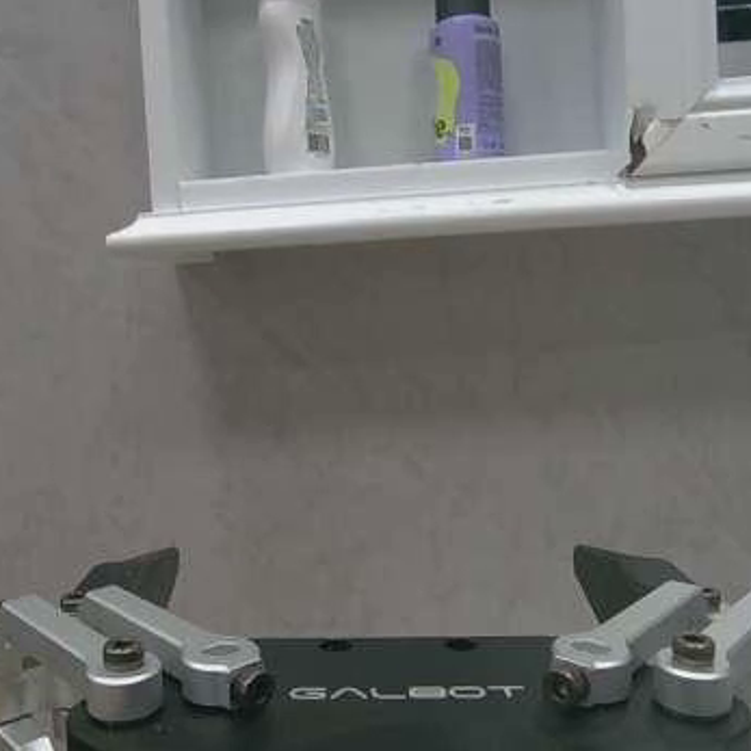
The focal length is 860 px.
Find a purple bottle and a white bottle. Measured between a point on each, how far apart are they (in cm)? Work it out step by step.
Purple bottle: at (468, 63), depth: about 39.6 cm
White bottle: at (299, 135), depth: about 39.9 cm
Gap in the image plane: about 8.5 cm
Depth gap = 39.9 - 39.6 = 0.3 cm
Straight-line distance = sqrt(gap in the image plane^2 + depth gap^2) = sqrt(8.5^2 + 0.3^2) = 8.5 cm
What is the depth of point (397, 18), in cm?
44.0
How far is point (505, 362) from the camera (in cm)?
45.2
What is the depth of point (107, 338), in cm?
47.7
